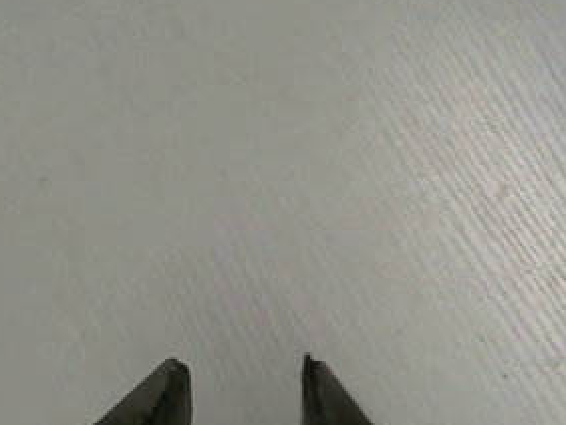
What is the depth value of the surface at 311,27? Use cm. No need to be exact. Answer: 30 centimeters
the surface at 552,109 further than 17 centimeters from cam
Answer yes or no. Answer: yes
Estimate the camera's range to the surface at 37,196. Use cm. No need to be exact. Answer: 31 centimeters
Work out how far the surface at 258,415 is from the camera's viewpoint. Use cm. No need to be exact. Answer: 28 centimeters
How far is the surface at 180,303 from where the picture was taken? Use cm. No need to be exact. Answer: 29 centimeters
